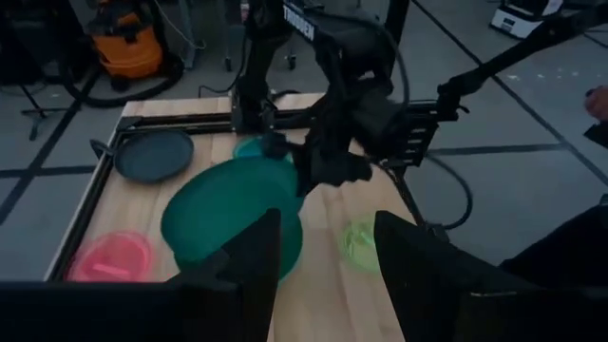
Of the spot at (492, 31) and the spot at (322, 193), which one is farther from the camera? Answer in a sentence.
Of the spot at (322, 193) and the spot at (492, 31), the more remote from the camera is the spot at (492, 31).
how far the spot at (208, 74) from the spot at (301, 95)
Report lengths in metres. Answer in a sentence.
The Euclidean distance from the spot at (208, 74) to the spot at (301, 95) measures 2.08 m.
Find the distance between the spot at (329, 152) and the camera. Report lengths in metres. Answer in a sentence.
In this image, the depth of the spot at (329, 152) is roughly 0.43 m.
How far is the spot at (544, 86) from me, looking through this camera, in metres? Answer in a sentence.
The z-distance from the camera to the spot at (544, 86) is 2.94 m.
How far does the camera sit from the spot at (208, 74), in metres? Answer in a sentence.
Measured from the camera, the spot at (208, 74) is 2.82 m away.
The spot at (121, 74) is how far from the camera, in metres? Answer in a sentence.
The camera sees the spot at (121, 74) at a depth of 2.65 m.
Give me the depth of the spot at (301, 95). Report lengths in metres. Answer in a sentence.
Along the camera's viewing axis, the spot at (301, 95) is 1.05 m out.
